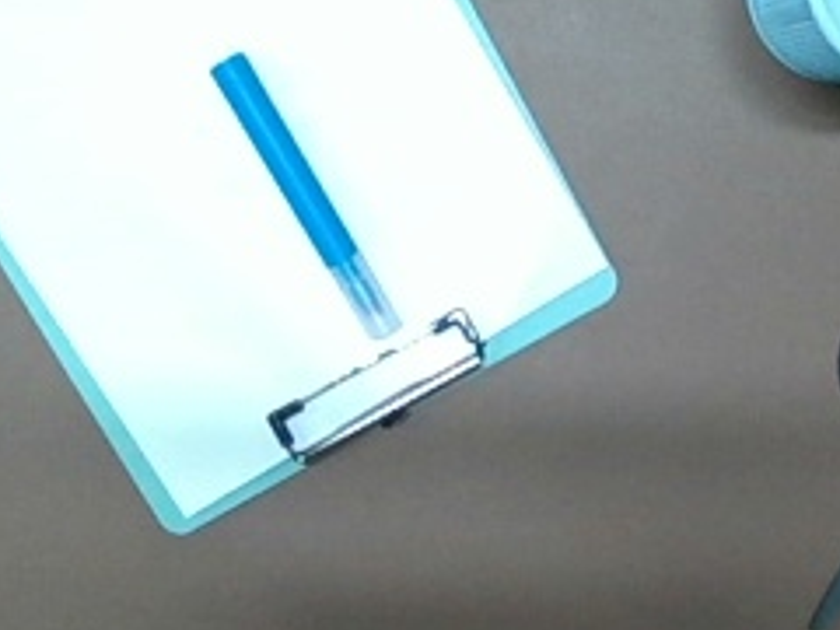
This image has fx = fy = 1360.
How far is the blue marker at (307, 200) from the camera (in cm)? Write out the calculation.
Real span ≈ 12.8 cm
Endpoints: (225, 59), (386, 334)
Apparent span = √((386 − 225)² + (334 − 59)²) = 319 px
Distance from the camera = focal length × real span ÷ apparent span = 1360 × 12.8 ÷ 319 = 54.6 cm
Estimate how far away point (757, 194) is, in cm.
56.5
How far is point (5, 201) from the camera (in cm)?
55.9
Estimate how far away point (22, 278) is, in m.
0.56
